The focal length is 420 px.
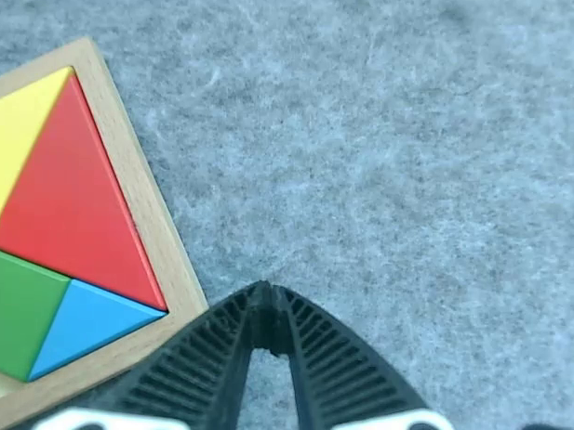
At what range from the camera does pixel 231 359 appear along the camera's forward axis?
0.304ft

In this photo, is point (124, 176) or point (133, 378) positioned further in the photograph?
point (124, 176)

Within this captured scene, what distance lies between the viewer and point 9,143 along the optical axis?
0.149m

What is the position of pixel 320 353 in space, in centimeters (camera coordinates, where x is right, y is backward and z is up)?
(0.8, -9.6, -3.2)

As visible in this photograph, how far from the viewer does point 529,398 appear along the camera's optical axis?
12.3 centimetres

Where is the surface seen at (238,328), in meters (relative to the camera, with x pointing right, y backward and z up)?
(-0.012, -0.104, -0.028)

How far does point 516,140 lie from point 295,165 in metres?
0.076

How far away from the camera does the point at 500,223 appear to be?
0.447 ft

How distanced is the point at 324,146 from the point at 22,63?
0.405ft

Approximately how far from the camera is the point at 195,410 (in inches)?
3.19

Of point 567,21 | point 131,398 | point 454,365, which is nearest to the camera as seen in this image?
point 131,398

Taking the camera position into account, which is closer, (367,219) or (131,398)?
(131,398)

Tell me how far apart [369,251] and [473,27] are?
0.092m

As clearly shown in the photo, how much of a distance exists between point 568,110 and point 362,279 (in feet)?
0.303

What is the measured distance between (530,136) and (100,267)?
0.149m

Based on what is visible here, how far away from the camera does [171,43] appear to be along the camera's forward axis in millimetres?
163

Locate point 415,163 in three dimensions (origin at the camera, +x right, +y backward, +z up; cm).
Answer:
(4.4, -14.4, 1.8)

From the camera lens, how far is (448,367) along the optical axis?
128mm

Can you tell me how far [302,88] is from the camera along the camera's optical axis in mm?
154

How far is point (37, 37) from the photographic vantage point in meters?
0.170

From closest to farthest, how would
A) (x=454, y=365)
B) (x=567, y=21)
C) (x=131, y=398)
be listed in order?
(x=131, y=398)
(x=454, y=365)
(x=567, y=21)

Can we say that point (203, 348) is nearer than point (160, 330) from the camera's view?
Yes

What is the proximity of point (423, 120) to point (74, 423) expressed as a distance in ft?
0.433
